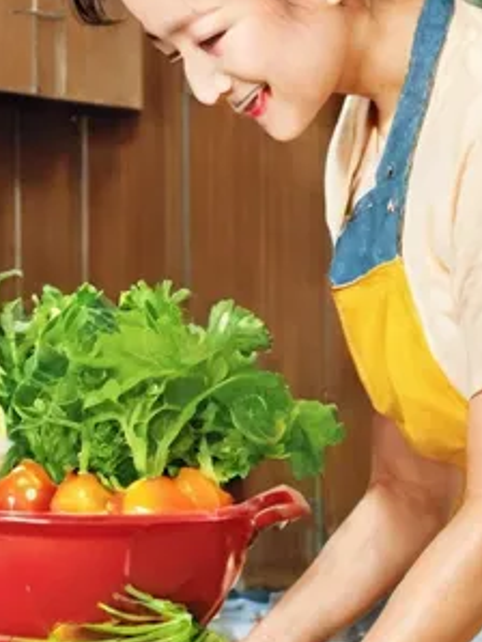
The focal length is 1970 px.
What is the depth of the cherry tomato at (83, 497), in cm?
153.1
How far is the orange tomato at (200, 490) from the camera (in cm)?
157.8
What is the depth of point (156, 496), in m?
1.524
